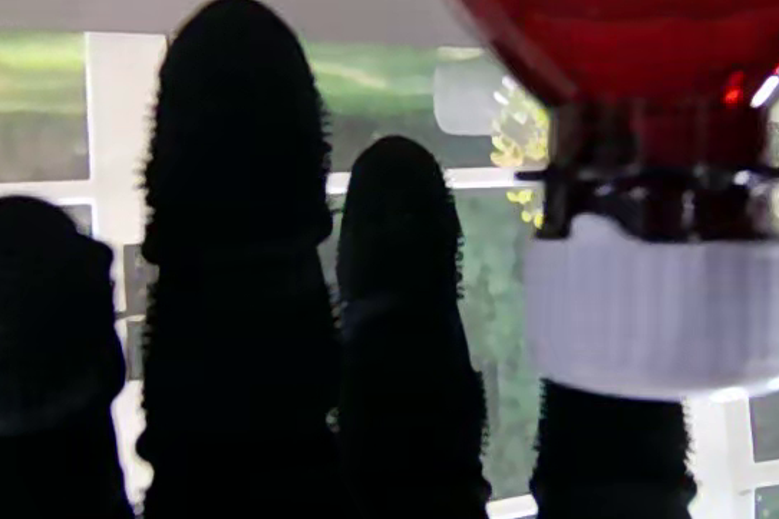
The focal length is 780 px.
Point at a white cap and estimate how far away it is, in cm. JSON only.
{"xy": [663, 321], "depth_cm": 8.2}
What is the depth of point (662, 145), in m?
0.083
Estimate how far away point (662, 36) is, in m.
0.082
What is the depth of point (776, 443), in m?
0.551
